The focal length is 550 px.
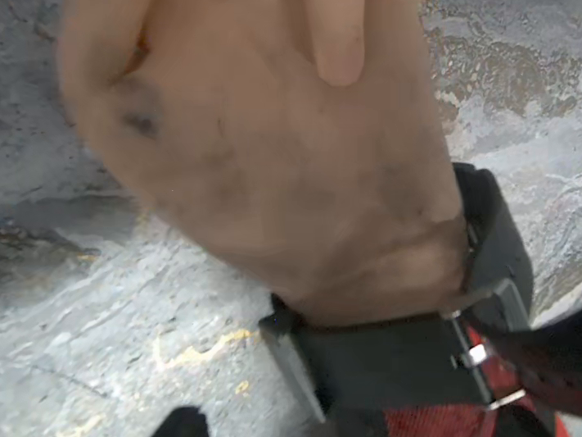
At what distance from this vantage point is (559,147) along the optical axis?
224 mm

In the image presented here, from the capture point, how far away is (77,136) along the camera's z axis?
5.91 inches

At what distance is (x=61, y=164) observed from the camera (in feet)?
0.492

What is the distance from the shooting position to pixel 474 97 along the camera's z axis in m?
0.201

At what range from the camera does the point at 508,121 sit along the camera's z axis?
0.210 metres

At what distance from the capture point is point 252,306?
179 millimetres

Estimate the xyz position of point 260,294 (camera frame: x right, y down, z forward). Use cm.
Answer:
(-0.8, 2.1, 18.0)

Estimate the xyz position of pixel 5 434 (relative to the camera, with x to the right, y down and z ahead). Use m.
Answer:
(-0.071, 0.049, 0.158)

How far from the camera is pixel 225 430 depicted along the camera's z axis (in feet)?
0.600

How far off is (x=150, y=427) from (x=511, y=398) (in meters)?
0.103

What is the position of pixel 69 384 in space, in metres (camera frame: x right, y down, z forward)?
(-0.057, 0.039, 0.162)

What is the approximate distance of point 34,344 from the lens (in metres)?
0.157

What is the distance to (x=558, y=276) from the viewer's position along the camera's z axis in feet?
0.775
